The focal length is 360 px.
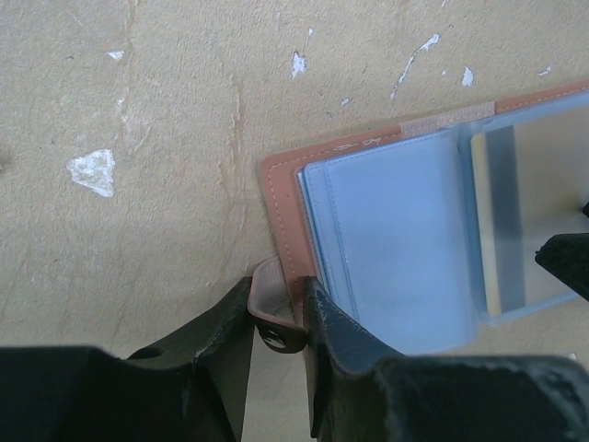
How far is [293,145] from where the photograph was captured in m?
0.141

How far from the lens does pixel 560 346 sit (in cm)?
19.1

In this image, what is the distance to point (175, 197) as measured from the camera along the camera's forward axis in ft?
0.451

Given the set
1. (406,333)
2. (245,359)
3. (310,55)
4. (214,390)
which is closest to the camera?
(214,390)

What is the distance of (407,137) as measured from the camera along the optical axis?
5.80 inches

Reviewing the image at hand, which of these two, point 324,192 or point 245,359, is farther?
point 324,192

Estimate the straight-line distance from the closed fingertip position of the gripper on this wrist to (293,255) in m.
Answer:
0.013

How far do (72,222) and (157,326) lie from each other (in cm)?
5.3

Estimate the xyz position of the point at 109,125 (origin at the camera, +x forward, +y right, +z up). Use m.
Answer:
(0.127, -0.068, 0.035)

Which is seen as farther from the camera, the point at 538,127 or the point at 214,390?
the point at 538,127

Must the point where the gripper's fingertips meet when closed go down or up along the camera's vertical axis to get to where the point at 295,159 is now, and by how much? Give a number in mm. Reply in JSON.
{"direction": "up", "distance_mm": 50}

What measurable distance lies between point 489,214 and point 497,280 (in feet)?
0.107

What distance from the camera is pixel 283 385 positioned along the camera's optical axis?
0.167m

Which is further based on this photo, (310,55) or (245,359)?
(310,55)

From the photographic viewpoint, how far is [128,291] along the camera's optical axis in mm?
143

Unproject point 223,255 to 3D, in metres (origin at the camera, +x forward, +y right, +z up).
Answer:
(0.146, -0.031, -0.013)

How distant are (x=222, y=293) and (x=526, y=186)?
0.459ft

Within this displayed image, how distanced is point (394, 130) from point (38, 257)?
0.146 m

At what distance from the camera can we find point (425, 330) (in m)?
0.162

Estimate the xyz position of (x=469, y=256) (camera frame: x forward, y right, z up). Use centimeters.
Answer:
(15.7, 7.5, -1.4)

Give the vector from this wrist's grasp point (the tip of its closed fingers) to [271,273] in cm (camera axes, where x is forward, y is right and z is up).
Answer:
(0.1, -0.4, 0.5)

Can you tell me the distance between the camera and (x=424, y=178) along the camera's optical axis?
0.146 m

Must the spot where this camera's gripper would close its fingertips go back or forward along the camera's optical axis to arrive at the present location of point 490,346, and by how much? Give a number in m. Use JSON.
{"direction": "forward", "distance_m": 0.034}

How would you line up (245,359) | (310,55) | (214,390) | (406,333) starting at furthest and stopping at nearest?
(406,333)
(310,55)
(245,359)
(214,390)

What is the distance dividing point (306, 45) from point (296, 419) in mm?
166

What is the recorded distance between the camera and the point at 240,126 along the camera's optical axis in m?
0.136

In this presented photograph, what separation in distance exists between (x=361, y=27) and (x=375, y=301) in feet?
0.361
